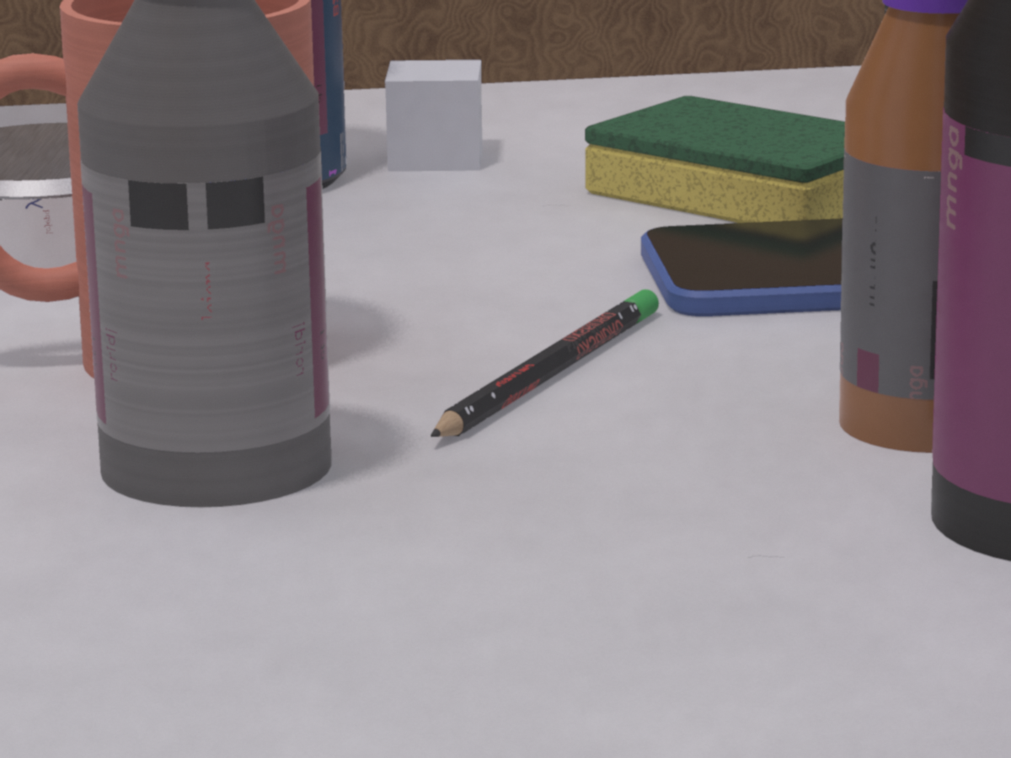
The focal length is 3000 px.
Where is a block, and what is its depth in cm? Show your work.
Position in the image: (434, 115)
Edges: (433, 61), (434, 170)
Apparent size = √((434 - 433)² + (170 - 61)²) = 109 px
Physical size ≈ 4.2 cm
Distance = focal length · physical size / apparent size = 3000 · 4.2 / 109 = 115.6 cm
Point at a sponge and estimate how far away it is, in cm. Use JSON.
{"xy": [719, 161], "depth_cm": 100.8}
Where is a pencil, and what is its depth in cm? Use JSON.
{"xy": [545, 365], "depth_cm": 85.2}
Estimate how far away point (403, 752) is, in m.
0.63
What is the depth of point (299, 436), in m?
0.77
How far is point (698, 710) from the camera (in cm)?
64.6
